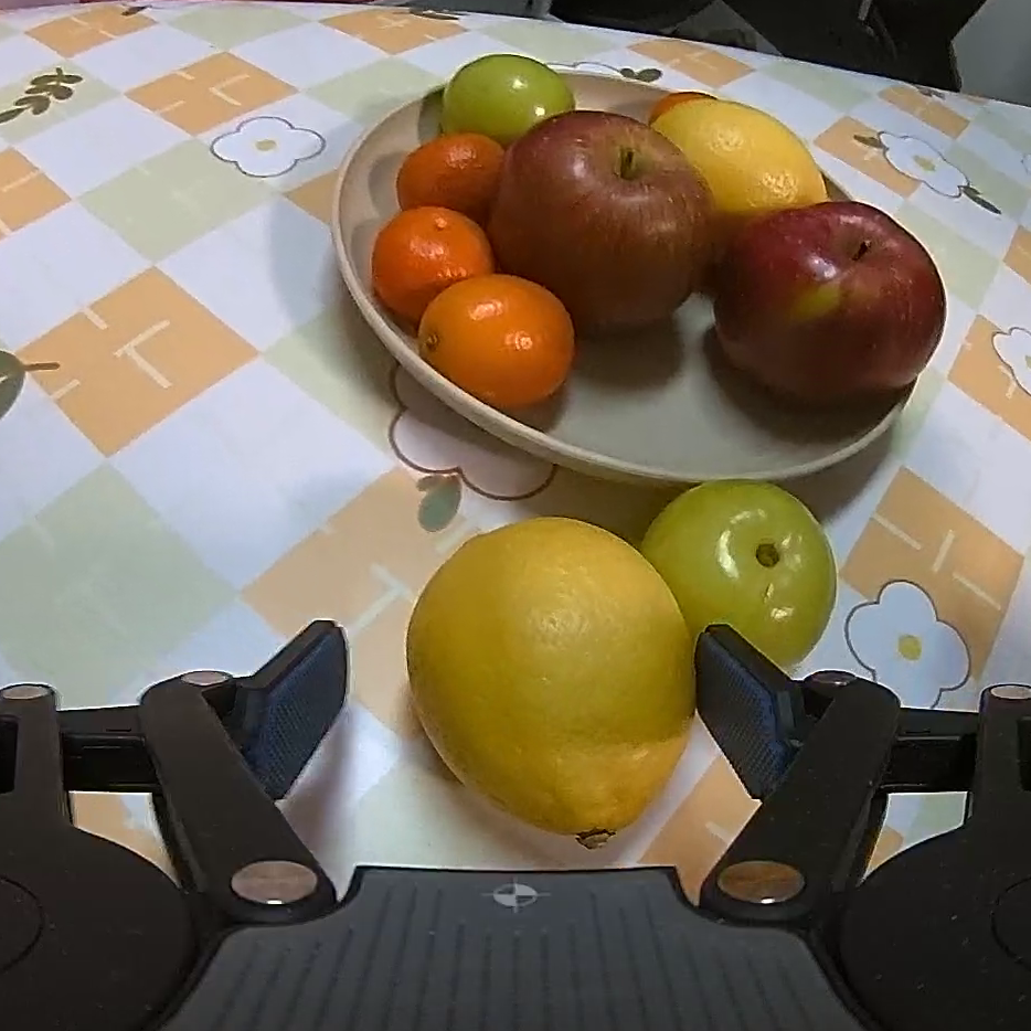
Comparing closeness to the camera, which of these claims is a mistake: the tangerine located at <499, 339> is nearer or the lemon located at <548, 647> is nearer?
the tangerine is nearer
If the lemon were put where the tangerine located at <499, 339> is and the tangerine located at <499, 339> where the lemon is, would the tangerine located at <499, 339> be moving toward the camera?
yes
If a laser dot intended for the lemon fell on the green fruit located at <744, 557>, would the dot be off to the left or right of where it should be?
right
Suppose the green fruit located at <744, 557> is centered in the frame; which way should the camera turn to center the tangerine located at <499, 339> instead, left or right?
left
